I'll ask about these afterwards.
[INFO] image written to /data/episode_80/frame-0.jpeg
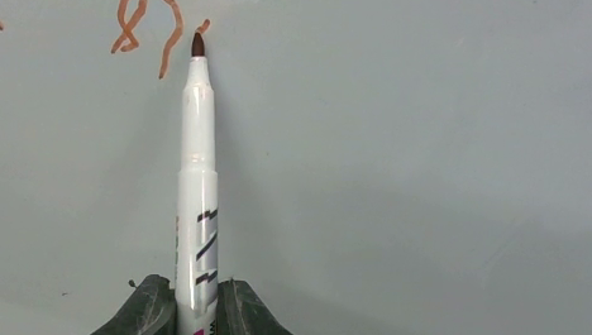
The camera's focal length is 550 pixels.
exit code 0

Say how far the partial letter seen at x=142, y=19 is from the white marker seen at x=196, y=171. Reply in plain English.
The 3D distance between the partial letter seen at x=142, y=19 and the white marker seen at x=196, y=171 comes to 45 mm.

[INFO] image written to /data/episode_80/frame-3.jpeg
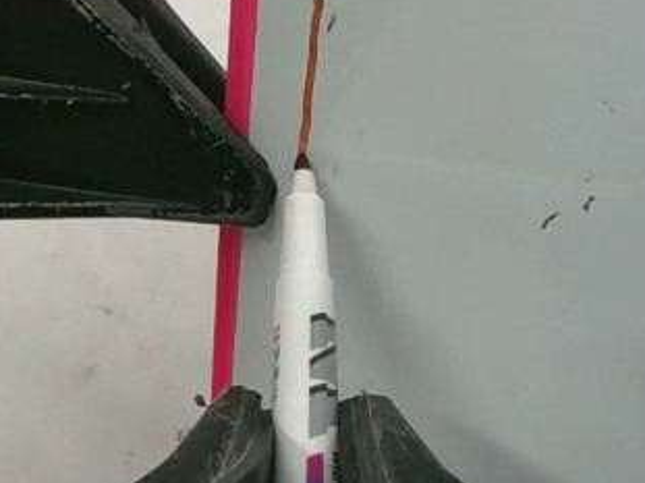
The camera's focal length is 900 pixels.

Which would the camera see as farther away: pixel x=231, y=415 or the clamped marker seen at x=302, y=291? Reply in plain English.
Of pixel x=231, y=415 and the clamped marker seen at x=302, y=291, the one with the larger depth is the clamped marker seen at x=302, y=291.

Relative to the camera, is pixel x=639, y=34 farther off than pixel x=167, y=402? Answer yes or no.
no

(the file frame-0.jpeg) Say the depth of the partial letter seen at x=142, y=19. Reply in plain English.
The image puts the partial letter seen at x=142, y=19 at a depth of 141 mm.

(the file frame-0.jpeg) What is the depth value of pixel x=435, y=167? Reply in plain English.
Along the camera's viewing axis, pixel x=435, y=167 is 153 mm out.

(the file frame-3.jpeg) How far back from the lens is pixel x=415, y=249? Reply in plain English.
Looking through the camera, pixel x=415, y=249 is about 171 mm away.

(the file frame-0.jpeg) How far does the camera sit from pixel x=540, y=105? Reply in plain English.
Relative to the camera, pixel x=540, y=105 sits at a depth of 142 mm.

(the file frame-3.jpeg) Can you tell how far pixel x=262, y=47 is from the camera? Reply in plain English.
Pixel x=262, y=47 sits 177 mm from the camera.

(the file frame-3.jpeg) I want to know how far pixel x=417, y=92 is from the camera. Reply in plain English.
The camera sees pixel x=417, y=92 at a depth of 158 mm.

